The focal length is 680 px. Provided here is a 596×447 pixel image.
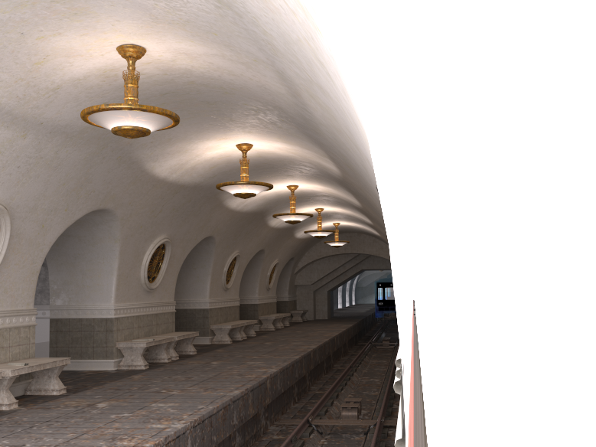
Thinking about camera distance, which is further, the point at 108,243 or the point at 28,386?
the point at 108,243

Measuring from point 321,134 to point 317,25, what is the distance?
19.5ft

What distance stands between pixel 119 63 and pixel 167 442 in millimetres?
4134

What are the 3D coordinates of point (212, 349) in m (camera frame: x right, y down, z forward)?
(-2.13, 3.14, 16.92)

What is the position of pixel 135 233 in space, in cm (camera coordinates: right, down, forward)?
(-311, 19, 1314)

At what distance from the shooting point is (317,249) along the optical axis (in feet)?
102

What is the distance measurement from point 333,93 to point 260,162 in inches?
358

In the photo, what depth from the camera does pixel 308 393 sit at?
53.0 feet

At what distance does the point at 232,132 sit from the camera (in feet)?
36.6

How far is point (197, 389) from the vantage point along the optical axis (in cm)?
994

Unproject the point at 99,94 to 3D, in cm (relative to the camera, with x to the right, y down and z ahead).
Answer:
(-243, -157, 842)

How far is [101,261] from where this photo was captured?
1290 cm

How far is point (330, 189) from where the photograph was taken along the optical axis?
54.1 feet

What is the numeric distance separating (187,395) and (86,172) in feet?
11.8

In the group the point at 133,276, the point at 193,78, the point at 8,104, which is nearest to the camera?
the point at 8,104

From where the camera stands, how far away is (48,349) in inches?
513

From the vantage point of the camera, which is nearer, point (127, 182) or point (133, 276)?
point (127, 182)

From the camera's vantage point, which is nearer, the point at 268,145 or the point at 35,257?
the point at 35,257

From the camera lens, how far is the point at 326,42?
2894mm

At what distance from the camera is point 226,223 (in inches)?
700

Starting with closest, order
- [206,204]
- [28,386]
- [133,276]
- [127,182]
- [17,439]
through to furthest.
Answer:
[17,439], [28,386], [127,182], [133,276], [206,204]

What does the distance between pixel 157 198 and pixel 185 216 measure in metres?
1.93

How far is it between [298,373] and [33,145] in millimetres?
7860
